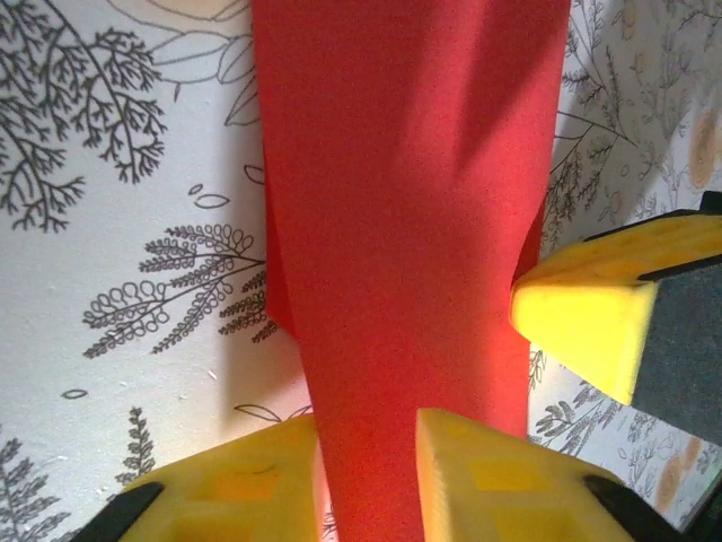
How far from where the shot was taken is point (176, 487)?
6.4 cm

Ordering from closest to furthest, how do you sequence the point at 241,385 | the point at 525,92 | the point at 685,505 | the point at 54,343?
the point at 54,343
the point at 241,385
the point at 525,92
the point at 685,505

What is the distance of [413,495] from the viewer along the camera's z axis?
12.2cm

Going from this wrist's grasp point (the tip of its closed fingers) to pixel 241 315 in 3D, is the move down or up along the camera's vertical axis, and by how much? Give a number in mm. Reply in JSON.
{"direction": "up", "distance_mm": 26}

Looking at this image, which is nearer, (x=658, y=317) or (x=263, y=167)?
(x=263, y=167)

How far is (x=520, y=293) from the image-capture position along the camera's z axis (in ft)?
0.440

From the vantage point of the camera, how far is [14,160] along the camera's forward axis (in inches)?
2.48

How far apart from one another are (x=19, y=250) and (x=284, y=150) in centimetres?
4.7

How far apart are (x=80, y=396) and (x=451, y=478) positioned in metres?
0.062

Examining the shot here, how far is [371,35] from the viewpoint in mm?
95

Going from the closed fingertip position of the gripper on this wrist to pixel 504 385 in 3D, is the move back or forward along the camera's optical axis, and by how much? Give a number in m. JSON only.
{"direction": "forward", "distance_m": 0.051}

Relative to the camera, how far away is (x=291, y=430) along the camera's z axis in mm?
81

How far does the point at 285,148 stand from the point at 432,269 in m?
0.050

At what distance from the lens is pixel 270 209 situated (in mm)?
88

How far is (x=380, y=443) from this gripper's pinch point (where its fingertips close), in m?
0.021

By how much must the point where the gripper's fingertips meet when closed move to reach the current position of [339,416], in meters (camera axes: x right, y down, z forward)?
(-0.008, -0.001, 0.009)

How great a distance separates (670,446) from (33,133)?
0.336 m

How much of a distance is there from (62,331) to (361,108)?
0.231 ft

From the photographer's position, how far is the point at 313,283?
95 mm

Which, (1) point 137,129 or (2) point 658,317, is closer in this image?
(1) point 137,129

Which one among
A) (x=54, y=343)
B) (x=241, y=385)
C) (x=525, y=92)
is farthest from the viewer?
(x=525, y=92)

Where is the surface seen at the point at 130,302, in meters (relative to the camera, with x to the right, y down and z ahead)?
(-0.040, 0.005, 0.075)

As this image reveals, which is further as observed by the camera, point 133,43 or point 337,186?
point 337,186

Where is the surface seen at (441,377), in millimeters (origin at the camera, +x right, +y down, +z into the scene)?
(22, 30, 125)

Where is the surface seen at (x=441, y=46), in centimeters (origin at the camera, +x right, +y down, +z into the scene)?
(1.9, -5.5, 10.6)

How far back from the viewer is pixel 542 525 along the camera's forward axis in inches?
2.35
